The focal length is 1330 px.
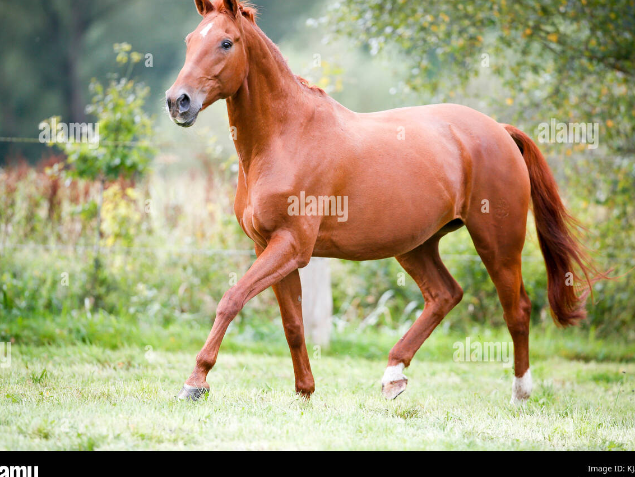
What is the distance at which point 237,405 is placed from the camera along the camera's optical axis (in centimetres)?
766

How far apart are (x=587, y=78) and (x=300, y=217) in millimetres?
10550

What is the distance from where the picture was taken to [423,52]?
58.9ft

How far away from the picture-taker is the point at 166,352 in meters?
12.6

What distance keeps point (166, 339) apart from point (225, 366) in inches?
66.4

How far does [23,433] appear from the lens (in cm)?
600

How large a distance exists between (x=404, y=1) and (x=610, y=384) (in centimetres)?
666

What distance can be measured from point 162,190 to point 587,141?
5.69 metres

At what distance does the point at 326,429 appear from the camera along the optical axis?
661 centimetres

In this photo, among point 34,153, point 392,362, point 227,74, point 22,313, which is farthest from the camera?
point 34,153

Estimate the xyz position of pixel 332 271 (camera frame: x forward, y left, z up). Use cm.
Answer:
(1738, -19, -43)

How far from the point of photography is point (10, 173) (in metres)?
16.1

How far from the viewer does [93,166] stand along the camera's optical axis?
50.1ft

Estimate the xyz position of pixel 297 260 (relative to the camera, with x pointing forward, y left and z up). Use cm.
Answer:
(805, 12, -13)

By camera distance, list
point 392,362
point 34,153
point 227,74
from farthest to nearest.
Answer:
point 34,153 → point 392,362 → point 227,74

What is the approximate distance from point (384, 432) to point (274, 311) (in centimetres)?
925

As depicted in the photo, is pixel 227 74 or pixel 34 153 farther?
pixel 34 153

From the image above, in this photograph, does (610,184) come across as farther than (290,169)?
Yes

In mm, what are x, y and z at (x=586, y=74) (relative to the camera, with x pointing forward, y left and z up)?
(17178, -3466, 2105)

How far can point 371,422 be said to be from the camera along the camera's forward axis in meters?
7.10

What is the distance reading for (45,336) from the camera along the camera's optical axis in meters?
12.7

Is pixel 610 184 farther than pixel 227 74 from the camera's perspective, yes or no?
Yes

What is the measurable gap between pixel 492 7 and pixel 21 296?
7.04 m
